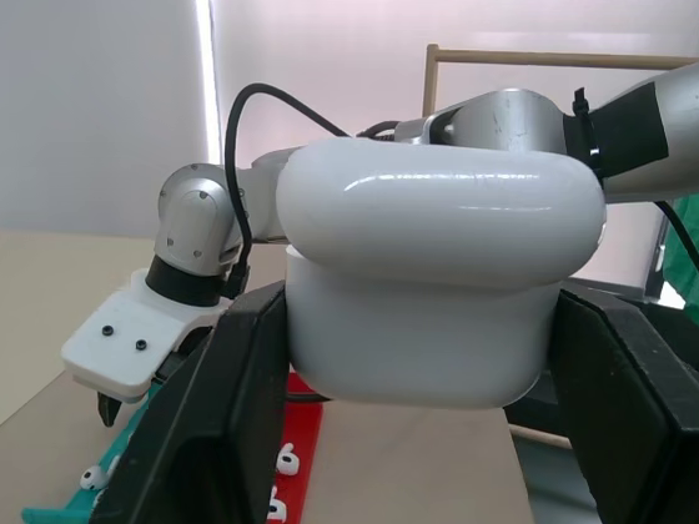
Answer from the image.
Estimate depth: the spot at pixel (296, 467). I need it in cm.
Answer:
approximately 30.9 centimetres
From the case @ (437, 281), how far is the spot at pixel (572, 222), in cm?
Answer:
approximately 2.3 centimetres
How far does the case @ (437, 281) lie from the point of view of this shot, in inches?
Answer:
approximately 3.2 inches
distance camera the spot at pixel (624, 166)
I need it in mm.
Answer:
approximately 267 millimetres
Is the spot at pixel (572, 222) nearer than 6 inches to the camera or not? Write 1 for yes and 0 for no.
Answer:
1
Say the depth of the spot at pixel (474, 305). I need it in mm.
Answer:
approximately 86 millimetres
